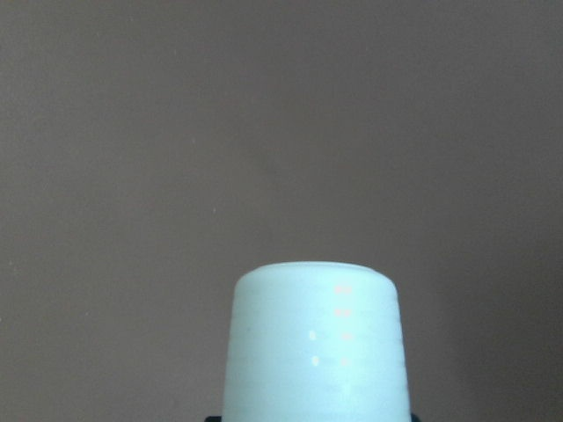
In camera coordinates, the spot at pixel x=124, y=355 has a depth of 26.9 centimetres.
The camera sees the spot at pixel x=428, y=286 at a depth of 23.0 centimetres.
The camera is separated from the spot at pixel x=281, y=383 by 8.8 centimetres.
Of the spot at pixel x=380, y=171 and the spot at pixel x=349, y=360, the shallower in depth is the spot at pixel x=349, y=360.
